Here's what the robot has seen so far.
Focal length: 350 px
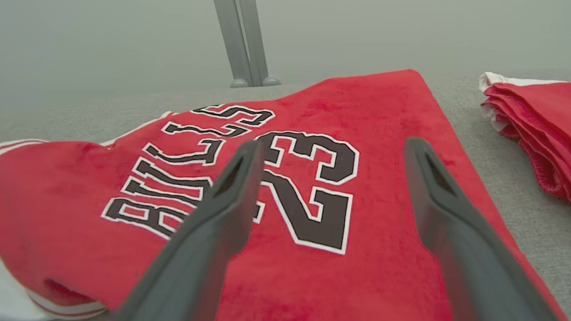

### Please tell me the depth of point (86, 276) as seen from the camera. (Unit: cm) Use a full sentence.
The image puts point (86, 276) at a depth of 19.7cm.

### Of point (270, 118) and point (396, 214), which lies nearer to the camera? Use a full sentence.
Comparing point (270, 118) with point (396, 214), the nearer to the camera is point (396, 214).

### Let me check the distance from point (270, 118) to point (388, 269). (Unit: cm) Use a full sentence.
The estimated distance from point (388, 269) to point (270, 118) is 15.2cm.

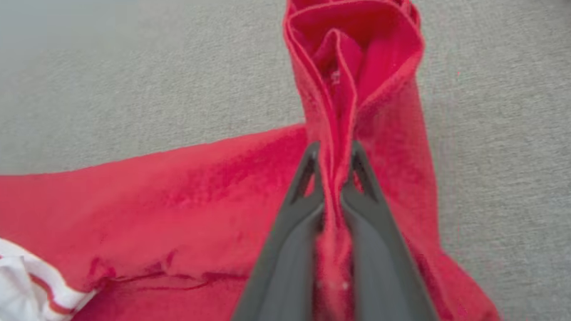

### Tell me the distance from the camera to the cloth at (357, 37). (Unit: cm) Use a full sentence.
From where the picture was taken, the cloth at (357, 37) is about 11.1cm away.

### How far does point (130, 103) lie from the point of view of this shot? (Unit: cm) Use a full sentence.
By my estimate, point (130, 103) is 29.1cm from the camera.

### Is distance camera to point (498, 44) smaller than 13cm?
no

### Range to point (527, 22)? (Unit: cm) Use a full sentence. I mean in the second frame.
From the lens, point (527, 22) is about 19.7cm away.

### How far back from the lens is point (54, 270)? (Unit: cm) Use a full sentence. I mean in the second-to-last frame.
Point (54, 270) appears at a camera distance of 19.9cm.

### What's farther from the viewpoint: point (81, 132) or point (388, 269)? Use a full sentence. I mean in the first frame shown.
Out of point (81, 132) and point (388, 269), the one further from the camera is point (81, 132).

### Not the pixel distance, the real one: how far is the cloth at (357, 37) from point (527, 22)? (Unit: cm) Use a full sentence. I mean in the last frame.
From the cloth at (357, 37) to point (527, 22) it is 16.1cm.

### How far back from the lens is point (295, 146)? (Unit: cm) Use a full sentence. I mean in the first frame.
The depth of point (295, 146) is 26.8cm.

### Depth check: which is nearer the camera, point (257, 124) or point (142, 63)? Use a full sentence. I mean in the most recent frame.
Comparing point (257, 124) and point (142, 63), the smaller distance from the camera belongs to point (257, 124).

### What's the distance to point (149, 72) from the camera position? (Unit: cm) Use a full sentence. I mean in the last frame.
The range from the camera to point (149, 72) is 30.6cm.

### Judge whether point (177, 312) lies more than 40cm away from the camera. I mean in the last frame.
no

